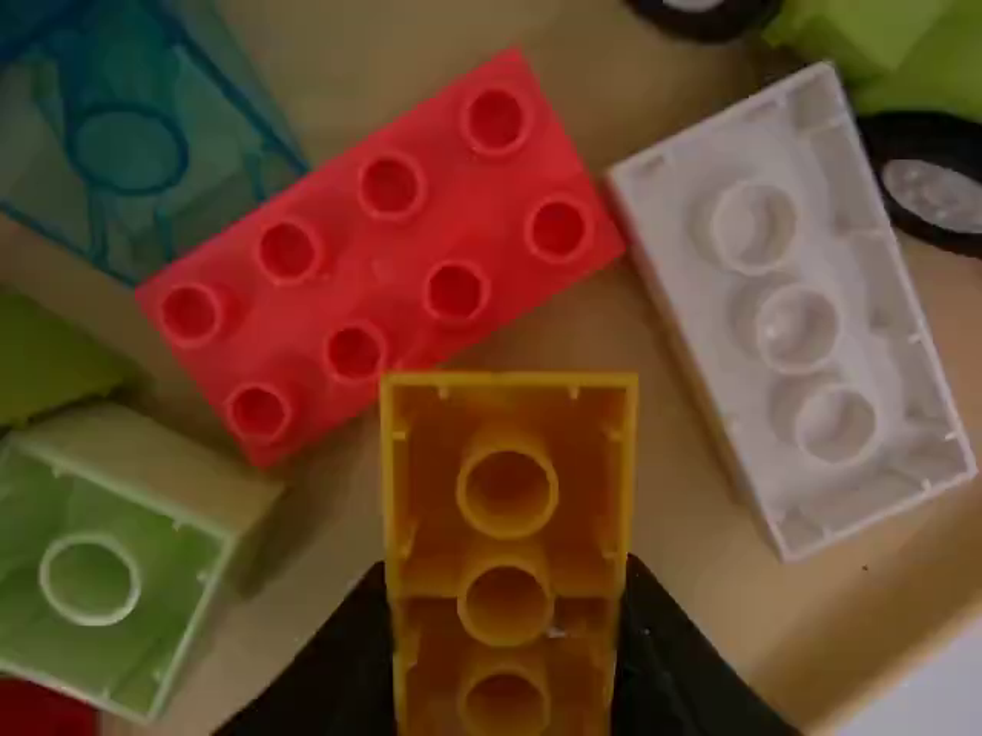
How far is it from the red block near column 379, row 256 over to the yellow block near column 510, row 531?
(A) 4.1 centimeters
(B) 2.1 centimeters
A
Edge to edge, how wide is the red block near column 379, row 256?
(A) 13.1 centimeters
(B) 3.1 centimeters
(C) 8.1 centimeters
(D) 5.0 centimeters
B
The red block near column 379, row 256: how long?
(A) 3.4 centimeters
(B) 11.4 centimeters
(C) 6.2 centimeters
C
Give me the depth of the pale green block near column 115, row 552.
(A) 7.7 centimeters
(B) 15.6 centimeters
A
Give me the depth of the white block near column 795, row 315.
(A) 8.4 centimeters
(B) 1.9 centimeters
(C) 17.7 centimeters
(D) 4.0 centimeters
A
